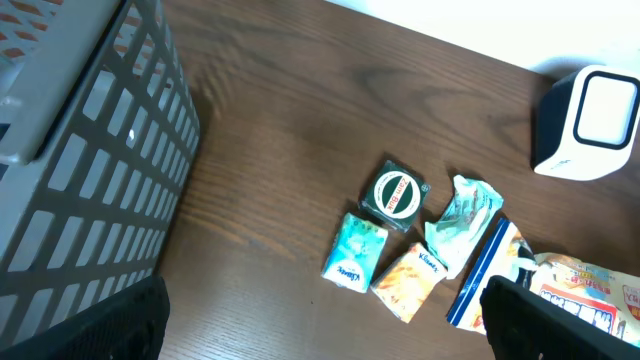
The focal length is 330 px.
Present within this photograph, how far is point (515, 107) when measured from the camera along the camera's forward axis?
17.81 inches

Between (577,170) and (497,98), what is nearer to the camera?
(577,170)

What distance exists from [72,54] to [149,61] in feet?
0.231

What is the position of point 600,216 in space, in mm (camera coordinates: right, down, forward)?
(370, 48, 428)

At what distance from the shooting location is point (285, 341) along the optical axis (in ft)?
1.165

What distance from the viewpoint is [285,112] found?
0.416m

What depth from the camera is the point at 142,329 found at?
0.086 m

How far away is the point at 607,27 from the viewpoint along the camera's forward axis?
1.224 feet

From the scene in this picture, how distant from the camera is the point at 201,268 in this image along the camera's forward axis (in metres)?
0.363

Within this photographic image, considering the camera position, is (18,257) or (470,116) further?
(470,116)

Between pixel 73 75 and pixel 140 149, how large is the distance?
0.091 m

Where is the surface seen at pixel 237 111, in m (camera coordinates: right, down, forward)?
(-0.108, -0.087, 0.409)

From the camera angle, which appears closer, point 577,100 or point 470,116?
point 577,100

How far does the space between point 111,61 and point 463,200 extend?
1.214 ft

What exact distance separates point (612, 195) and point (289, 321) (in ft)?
1.504

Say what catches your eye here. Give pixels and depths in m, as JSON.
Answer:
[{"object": "grey basket", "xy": [80, 181], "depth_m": 0.158}]

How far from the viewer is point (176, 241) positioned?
367 millimetres

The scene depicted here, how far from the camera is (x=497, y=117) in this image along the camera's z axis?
1.462ft
